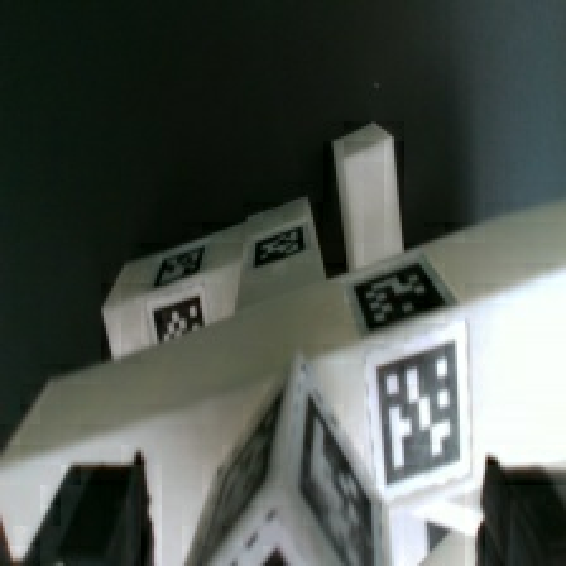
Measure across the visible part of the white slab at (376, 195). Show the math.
True size ≈ 2.3 cm
Opposite edges: (341, 199), (399, 193)
Size in pixels = √((399 - 341)² + (199 - 193)²) = 58 px
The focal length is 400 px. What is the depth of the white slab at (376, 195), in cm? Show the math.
Distance from the camera = focal length × true size / size in pixels = 400 × 2.3 / 58 = 15.9 cm
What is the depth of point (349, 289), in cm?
12.1
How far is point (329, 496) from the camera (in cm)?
7.6
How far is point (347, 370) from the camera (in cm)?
10.1
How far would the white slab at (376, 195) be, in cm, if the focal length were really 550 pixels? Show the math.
Distance from the camera = focal length × true size / size in pixels = 550 × 2.3 / 58 = 21.8 cm
